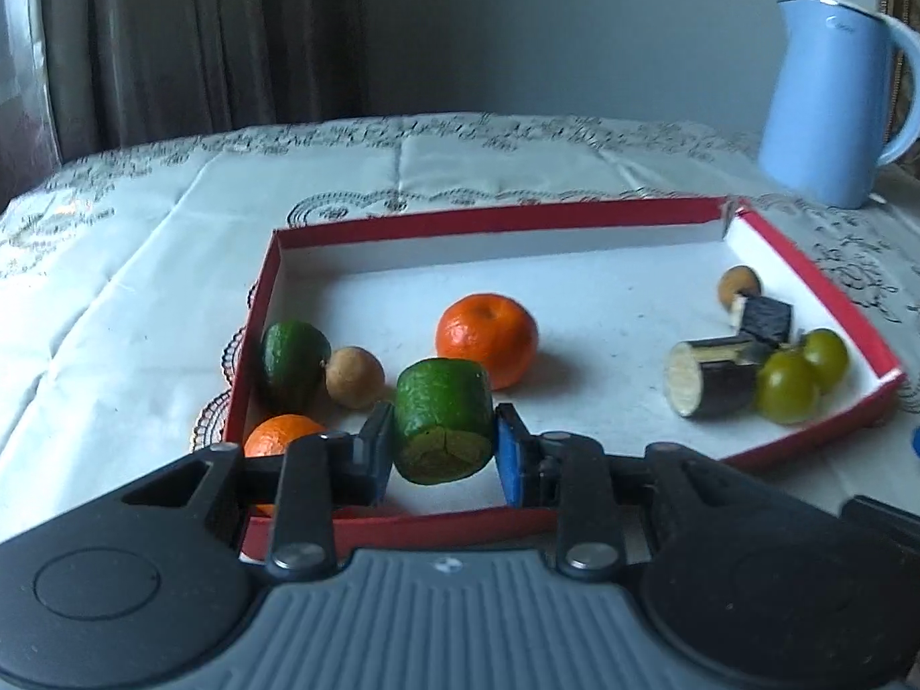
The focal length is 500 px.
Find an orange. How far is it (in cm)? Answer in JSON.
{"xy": [492, 330], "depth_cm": 20.3}
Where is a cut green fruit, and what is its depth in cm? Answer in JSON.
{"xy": [444, 409], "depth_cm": 12.8}
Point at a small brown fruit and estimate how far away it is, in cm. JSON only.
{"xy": [354, 373], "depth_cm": 19.7}
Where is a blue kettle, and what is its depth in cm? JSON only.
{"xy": [823, 146], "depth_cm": 40.2}
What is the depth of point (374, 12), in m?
1.11
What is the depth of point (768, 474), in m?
0.17
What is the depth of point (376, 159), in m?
0.45
